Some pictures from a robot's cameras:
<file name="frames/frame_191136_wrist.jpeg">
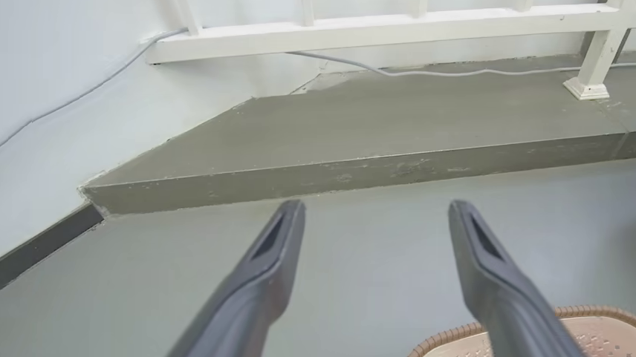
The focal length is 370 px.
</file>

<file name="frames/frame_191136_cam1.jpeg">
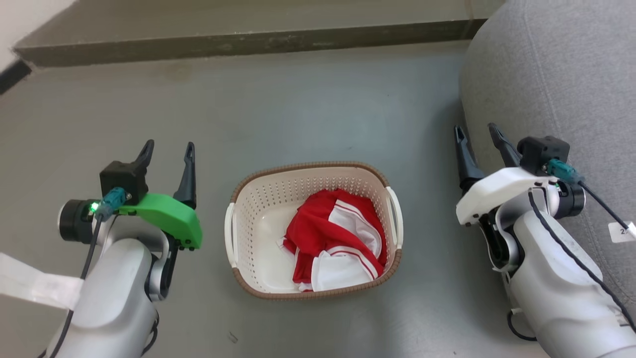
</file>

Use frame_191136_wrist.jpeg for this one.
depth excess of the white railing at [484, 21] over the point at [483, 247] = 53cm.
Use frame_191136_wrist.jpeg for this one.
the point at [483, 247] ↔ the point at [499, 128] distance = 67cm.
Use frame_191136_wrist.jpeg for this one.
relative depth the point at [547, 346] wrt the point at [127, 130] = -62cm.
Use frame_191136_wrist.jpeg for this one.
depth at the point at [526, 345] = 6cm.
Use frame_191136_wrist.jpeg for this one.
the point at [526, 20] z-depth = 60cm.
